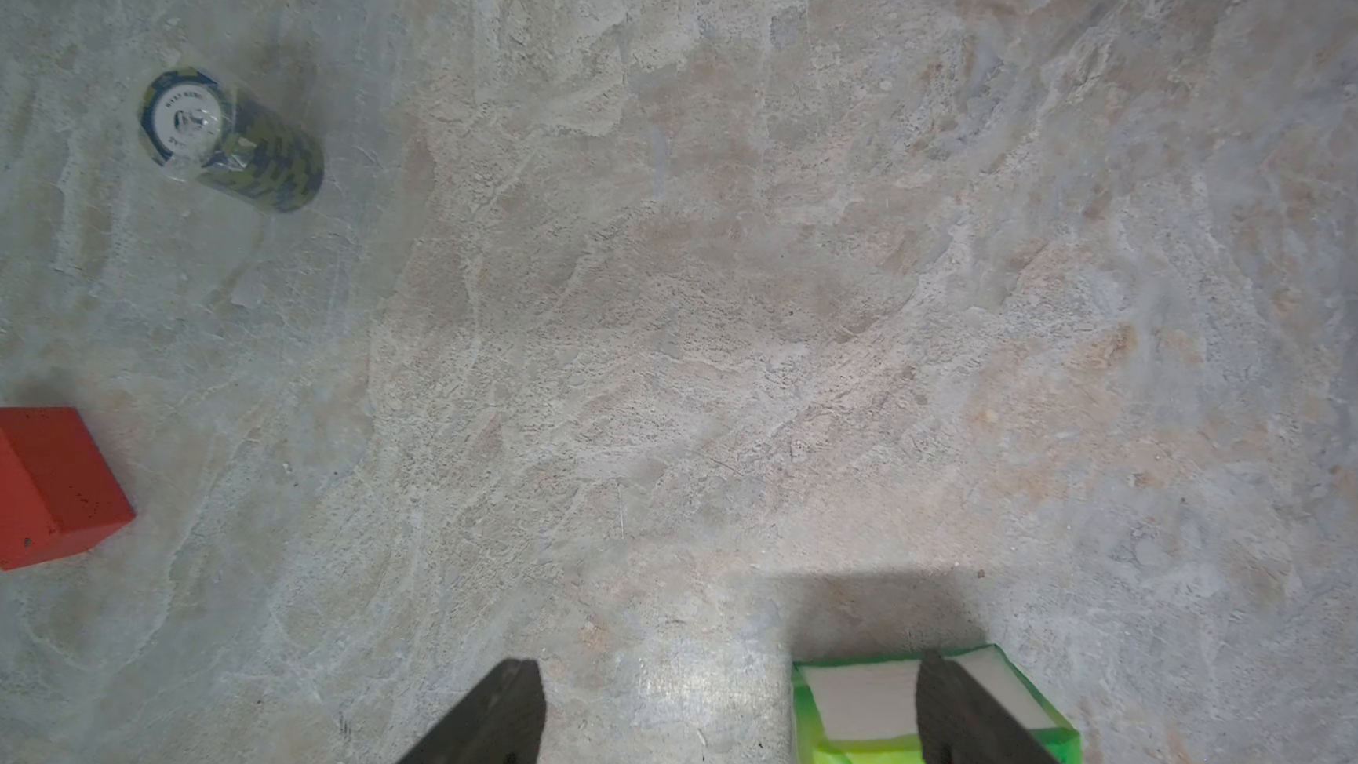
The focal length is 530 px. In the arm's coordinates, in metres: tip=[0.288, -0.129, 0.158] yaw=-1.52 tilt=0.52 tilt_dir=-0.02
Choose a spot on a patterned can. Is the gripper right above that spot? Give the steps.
Patterned can: at (216, 139)
Going straight down, the gripper lands at: (723, 509)
Offset right in the picture ≈ -0.192 m
Offset up in the picture ≈ 0.142 m
Picture right, in the arm's axes = (cos(yaw), sin(yaw)) = (cos(-1.52), sin(-1.52)) = (0.051, -0.999)
Picture up, in the arm's axes = (-sin(yaw), cos(yaw)) = (0.999, 0.051)
Move = offset right × picture right + offset up × picture up = -0.192 × (0.051, -0.999) + 0.142 × (0.999, 0.051) = (0.132, 0.199) m
Goal = tip + move = (0.288, -0.129) + (0.132, 0.199) = (0.420, 0.070) m
Length of the move = √(0.132² + 0.199²) = 0.239 m
Lined up (within 0.02 m)? 0.239 ≥ 0.02, so no
